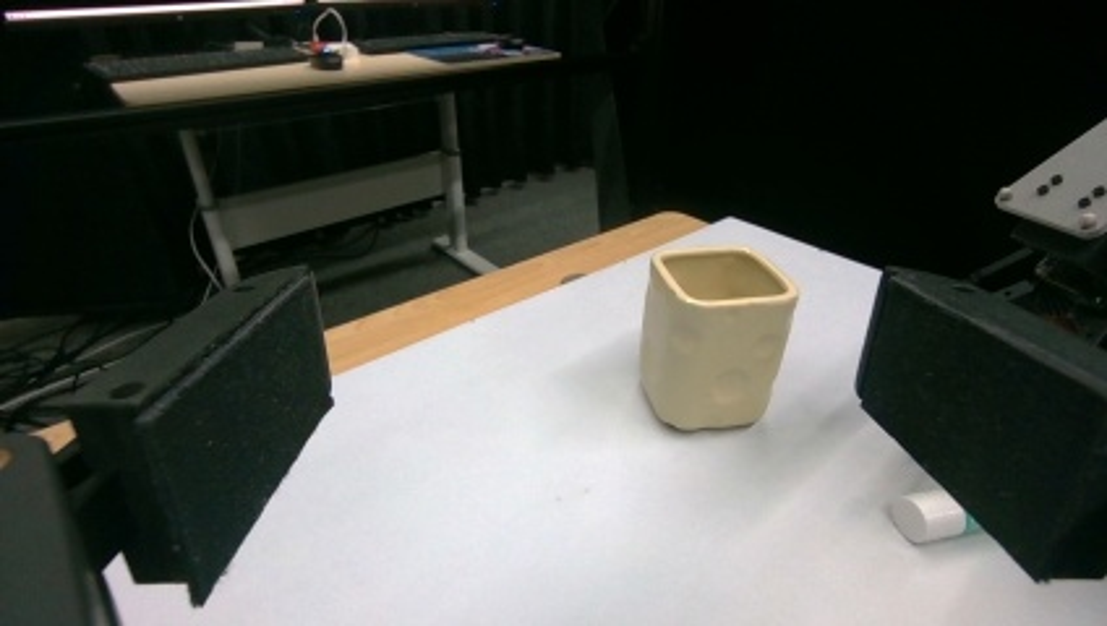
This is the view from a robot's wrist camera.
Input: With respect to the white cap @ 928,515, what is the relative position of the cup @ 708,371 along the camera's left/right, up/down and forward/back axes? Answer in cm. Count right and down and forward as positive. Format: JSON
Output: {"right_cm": -11.0, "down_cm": -7.6, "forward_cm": 5.2}
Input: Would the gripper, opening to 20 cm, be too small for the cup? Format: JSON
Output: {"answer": false}
